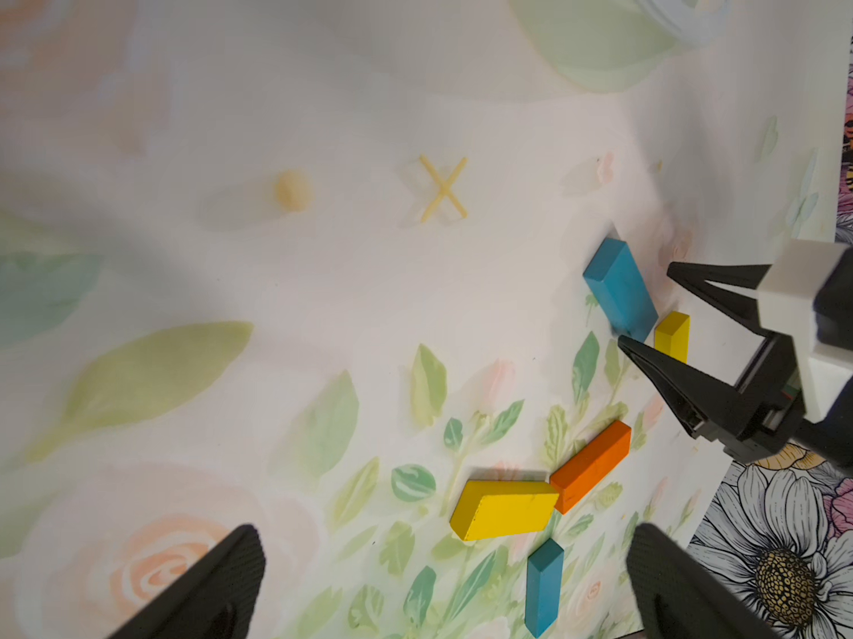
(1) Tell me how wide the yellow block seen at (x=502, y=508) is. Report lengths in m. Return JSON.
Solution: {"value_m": 0.035}
